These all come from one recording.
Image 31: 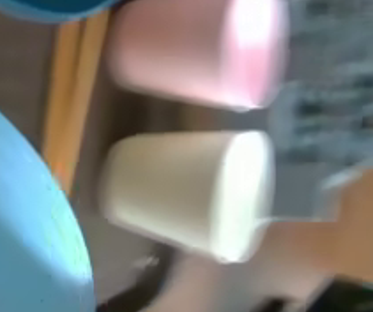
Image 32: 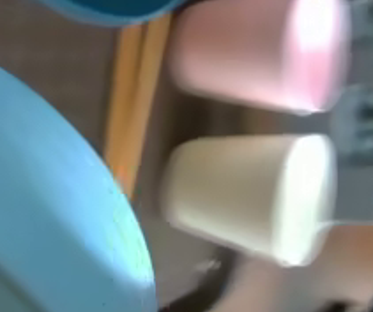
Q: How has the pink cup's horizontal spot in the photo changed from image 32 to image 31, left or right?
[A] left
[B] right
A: A
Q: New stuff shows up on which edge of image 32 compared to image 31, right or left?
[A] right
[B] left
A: B
